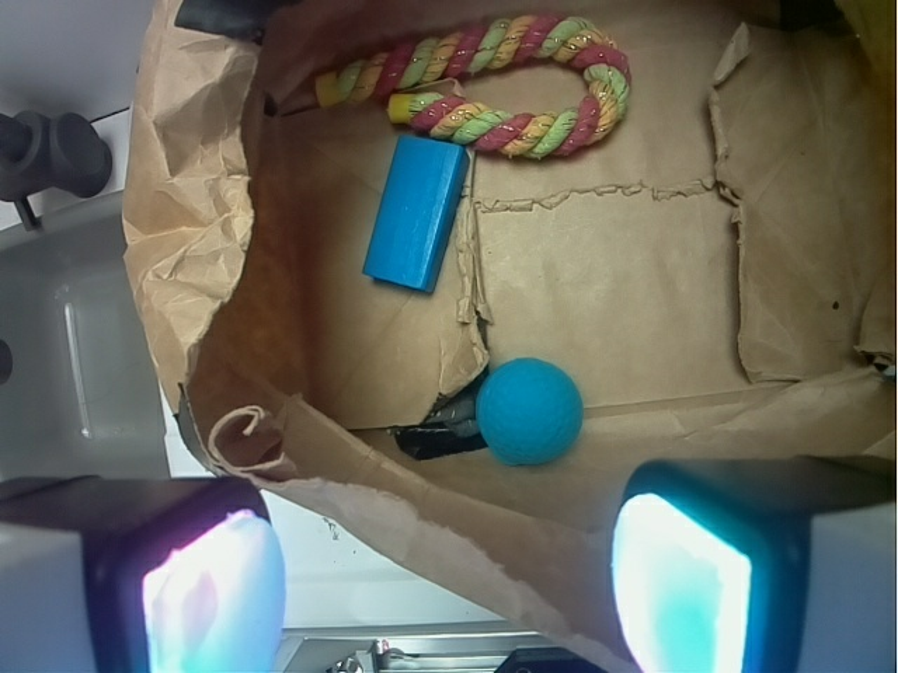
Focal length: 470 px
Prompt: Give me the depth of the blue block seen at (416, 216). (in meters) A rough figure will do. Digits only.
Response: 0.19

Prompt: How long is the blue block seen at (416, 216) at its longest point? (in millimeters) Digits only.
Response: 61

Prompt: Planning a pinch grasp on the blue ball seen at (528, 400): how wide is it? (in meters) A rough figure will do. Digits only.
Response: 0.04

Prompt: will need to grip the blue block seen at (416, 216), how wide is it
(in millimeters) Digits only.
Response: 31

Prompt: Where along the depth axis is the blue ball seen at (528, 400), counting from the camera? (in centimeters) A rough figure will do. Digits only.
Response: 17

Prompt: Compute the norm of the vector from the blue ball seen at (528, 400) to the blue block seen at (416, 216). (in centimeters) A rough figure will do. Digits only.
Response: 9

